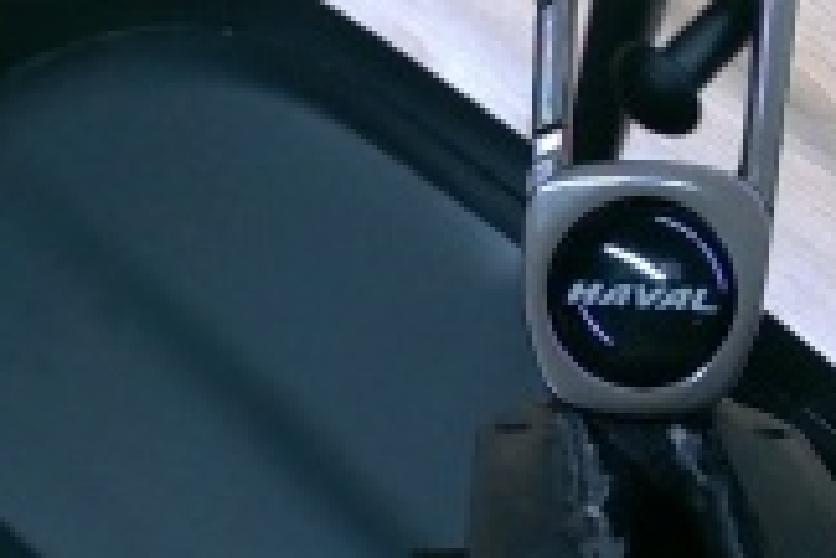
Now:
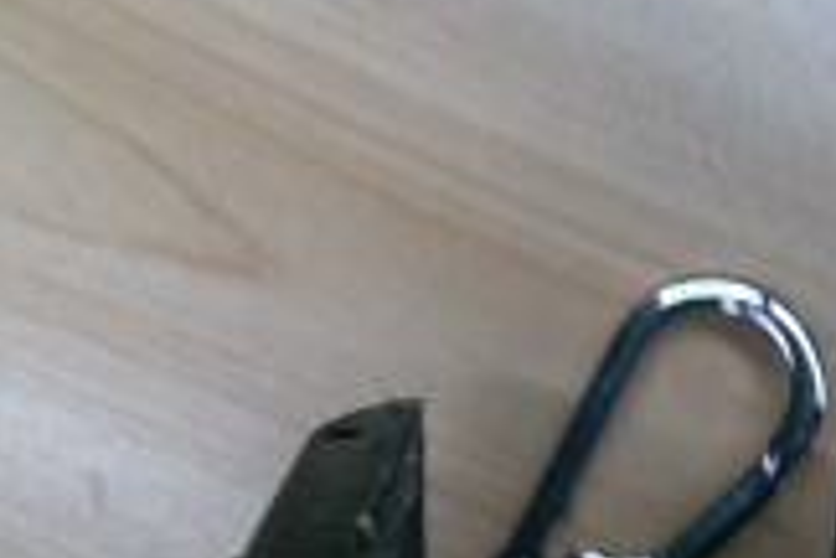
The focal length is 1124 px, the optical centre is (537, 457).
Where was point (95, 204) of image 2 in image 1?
out of view
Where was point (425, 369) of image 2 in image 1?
out of view
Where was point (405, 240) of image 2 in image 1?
out of view
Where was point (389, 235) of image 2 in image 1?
out of view
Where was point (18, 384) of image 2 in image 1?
out of view
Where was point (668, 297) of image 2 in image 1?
out of view
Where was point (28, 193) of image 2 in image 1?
out of view
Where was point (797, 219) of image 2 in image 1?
out of view
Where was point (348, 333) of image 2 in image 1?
out of view
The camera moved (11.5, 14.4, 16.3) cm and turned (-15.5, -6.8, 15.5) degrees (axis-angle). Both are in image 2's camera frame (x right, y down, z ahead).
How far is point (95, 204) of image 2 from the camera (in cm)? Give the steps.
Match in image 1: out of view, so can't triangulate
Depth ≈ 11.6 cm
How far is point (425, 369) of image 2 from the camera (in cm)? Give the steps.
Match in image 1: out of view, so can't triangulate
Depth ≈ 11.5 cm
